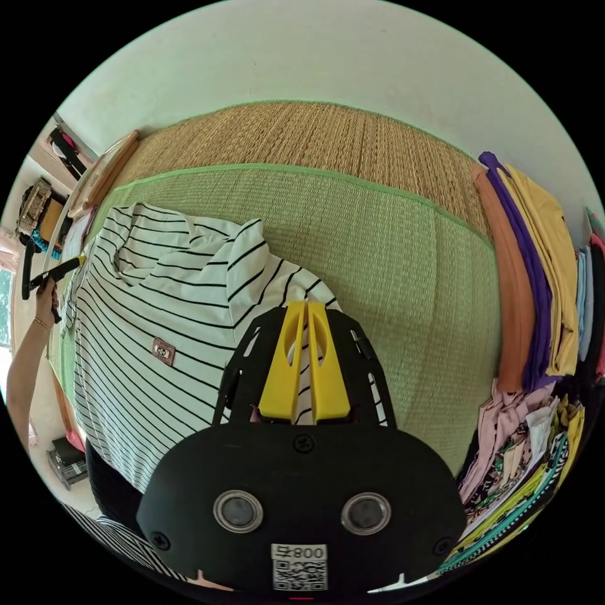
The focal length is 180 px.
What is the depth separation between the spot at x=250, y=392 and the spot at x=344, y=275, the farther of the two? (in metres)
Roughly 0.127 m farther from the camera.
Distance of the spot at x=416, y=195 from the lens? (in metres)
It's about 0.196 m away.
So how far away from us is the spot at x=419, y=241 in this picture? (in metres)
0.187 m.
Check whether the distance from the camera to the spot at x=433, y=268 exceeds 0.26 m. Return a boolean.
false
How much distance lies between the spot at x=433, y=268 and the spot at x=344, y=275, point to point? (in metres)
approx 0.117 m
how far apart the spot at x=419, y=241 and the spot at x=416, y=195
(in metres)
Looks like 0.082 m.
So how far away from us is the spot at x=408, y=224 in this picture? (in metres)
The spot at x=408, y=224 sits about 0.191 m away.
